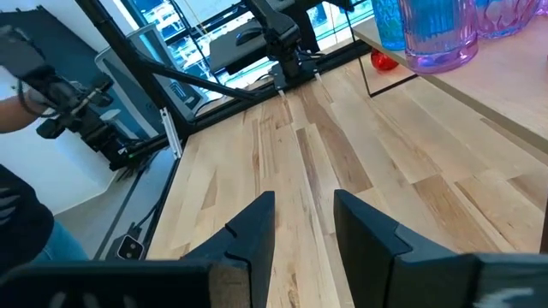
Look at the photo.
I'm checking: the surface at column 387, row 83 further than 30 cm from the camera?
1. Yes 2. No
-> 1
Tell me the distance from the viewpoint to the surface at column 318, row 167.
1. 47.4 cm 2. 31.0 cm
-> 1
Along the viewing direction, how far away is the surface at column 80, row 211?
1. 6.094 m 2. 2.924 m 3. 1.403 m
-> 2
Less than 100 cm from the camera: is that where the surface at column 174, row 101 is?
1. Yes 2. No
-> 1
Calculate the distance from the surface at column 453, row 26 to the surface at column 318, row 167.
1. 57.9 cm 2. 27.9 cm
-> 2
